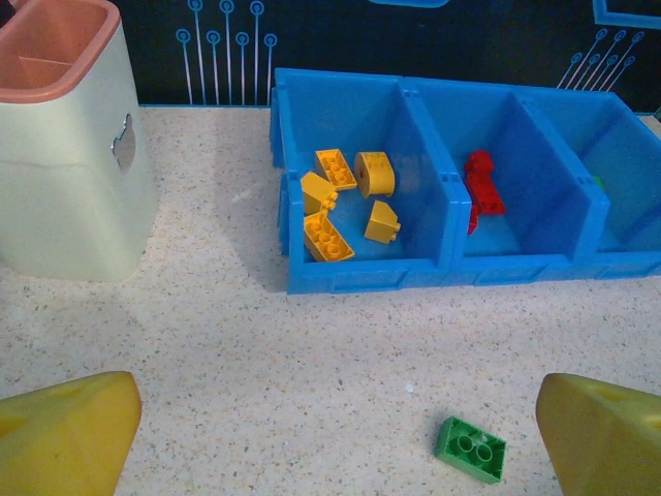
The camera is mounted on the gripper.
### Tell me how far into the scene the green brick at 471,450 sits, measured from the camera. [cm]
32.1 centimeters

### I'd like the distance from the camera to the point at 495,28. [cm]
58.6 centimeters

### What's the distance to the point at 368,454 from the camera position, in cm?
32.4 centimeters

